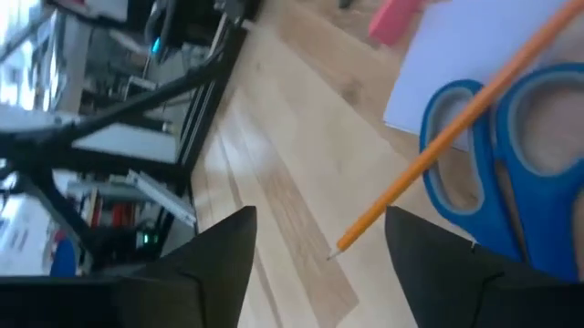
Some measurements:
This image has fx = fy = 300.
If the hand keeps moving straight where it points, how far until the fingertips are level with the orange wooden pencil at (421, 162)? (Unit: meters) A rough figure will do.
Roughly 0.04 m.

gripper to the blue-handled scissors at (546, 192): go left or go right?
Right.

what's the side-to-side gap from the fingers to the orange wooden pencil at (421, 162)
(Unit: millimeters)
53 mm to the right.

